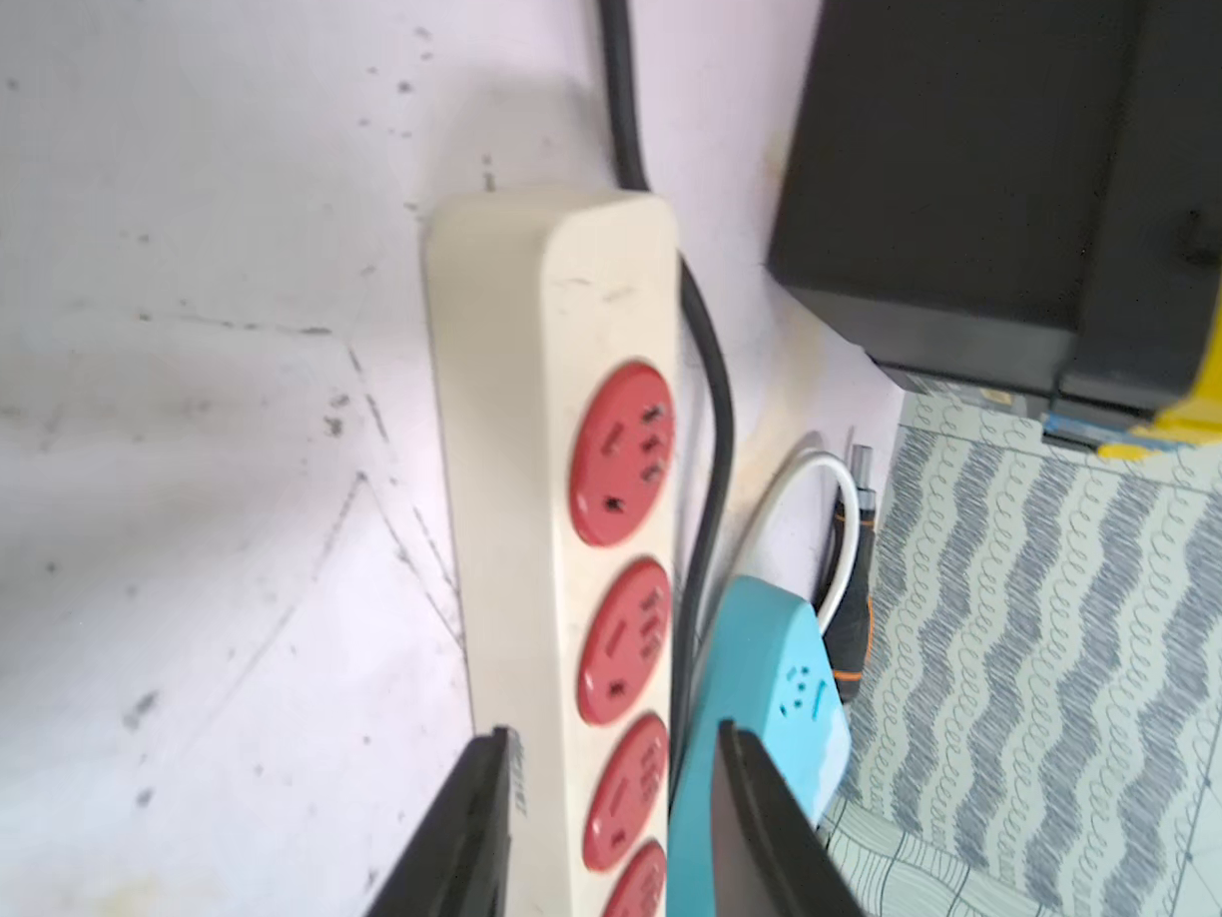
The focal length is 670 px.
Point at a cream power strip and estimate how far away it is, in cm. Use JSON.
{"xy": [550, 266], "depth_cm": 11.0}
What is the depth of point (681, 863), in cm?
23.5
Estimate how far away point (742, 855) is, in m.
0.077
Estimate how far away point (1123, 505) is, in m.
0.554
